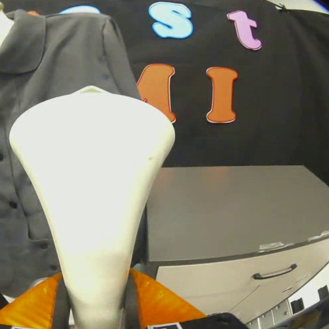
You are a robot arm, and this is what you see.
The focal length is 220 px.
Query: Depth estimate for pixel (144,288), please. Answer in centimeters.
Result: Around 11 centimeters.
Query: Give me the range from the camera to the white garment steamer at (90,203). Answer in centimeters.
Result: Around 10 centimeters.
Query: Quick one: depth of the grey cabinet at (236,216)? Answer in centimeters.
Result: Around 41 centimeters.
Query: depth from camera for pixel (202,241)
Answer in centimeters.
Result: Around 35 centimeters.
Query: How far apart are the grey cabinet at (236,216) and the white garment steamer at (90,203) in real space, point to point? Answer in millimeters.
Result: Around 371 millimeters.
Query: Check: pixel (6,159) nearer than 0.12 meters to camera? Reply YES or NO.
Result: NO.
